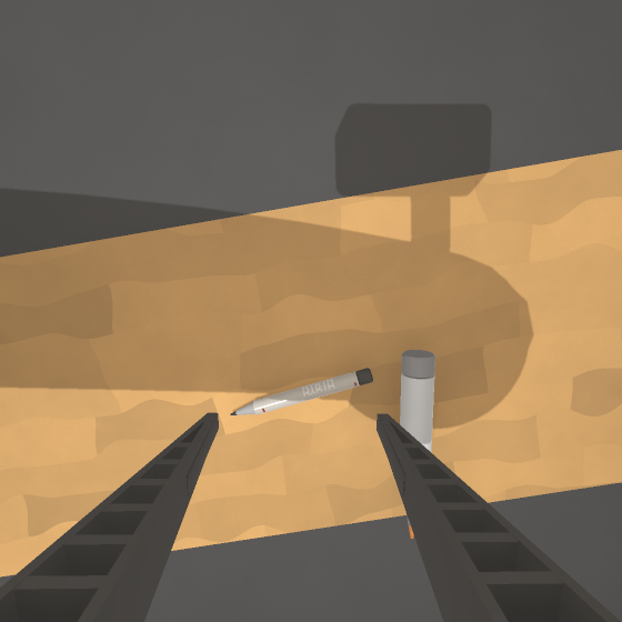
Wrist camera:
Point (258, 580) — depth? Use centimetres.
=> 24.0 cm
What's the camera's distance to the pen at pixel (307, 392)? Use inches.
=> 8.2 in
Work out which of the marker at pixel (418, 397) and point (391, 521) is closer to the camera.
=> the marker at pixel (418, 397)
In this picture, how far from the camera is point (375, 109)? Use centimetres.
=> 19.2 cm
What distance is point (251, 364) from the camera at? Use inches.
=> 8.4 in
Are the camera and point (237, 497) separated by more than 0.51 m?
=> no
